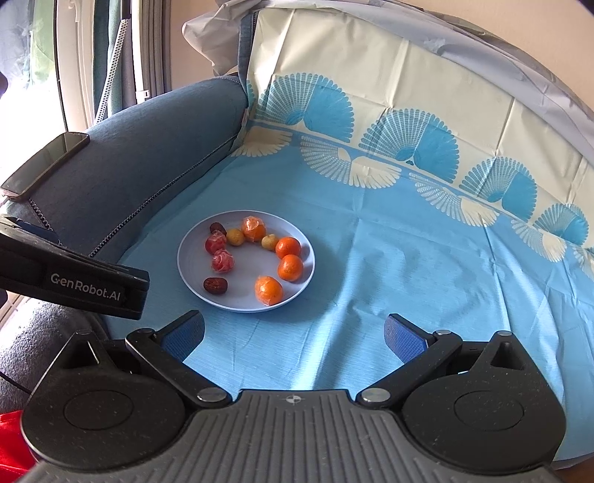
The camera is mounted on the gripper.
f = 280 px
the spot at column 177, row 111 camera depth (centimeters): 46.9
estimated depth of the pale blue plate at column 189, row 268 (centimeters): 36.6
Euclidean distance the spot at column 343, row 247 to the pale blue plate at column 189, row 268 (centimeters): 24.6
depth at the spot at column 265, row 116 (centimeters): 67.1
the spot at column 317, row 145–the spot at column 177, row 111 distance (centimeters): 36.3
